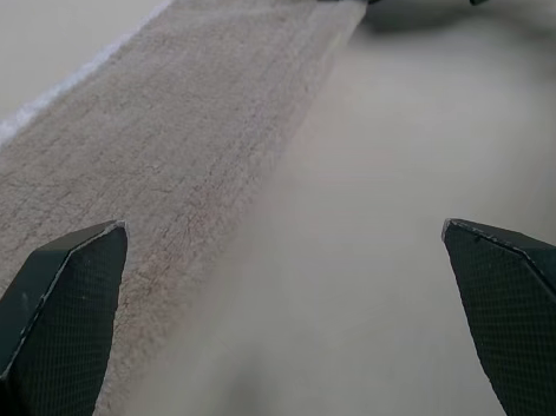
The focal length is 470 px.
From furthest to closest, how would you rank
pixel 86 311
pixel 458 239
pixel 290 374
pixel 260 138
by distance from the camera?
1. pixel 260 138
2. pixel 290 374
3. pixel 458 239
4. pixel 86 311

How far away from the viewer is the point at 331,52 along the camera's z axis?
23.6cm

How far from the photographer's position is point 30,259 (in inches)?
2.81

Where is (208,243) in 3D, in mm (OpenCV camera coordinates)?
(-24, 12, 159)

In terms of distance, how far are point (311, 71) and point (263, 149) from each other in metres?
0.059

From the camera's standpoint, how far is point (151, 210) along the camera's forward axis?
0.529 feet

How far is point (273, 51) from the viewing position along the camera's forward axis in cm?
23.1

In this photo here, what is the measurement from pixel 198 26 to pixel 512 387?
0.224 metres

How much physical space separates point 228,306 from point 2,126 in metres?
0.125

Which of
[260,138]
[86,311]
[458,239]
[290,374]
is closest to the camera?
[86,311]

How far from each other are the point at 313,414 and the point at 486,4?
0.261 metres

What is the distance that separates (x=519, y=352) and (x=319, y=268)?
0.088m

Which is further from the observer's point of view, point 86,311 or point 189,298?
point 189,298

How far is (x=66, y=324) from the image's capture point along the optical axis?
6.8 cm

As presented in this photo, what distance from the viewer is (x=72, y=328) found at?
7.0 centimetres

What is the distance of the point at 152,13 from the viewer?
256mm

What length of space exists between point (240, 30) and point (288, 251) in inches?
5.41

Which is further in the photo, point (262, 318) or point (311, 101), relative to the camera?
point (311, 101)

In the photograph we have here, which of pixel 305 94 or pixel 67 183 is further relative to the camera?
pixel 305 94

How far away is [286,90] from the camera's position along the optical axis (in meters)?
0.212

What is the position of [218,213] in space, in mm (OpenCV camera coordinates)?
(-21, 2, 166)

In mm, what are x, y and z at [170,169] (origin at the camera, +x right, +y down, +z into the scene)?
(-41, -15, 174)

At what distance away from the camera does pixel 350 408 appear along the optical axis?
136 mm
